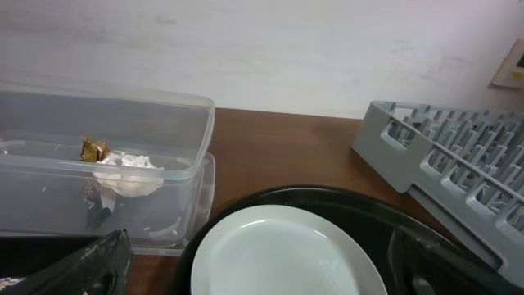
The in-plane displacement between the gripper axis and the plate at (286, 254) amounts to 1.0 inches right and 6.4 inches down.
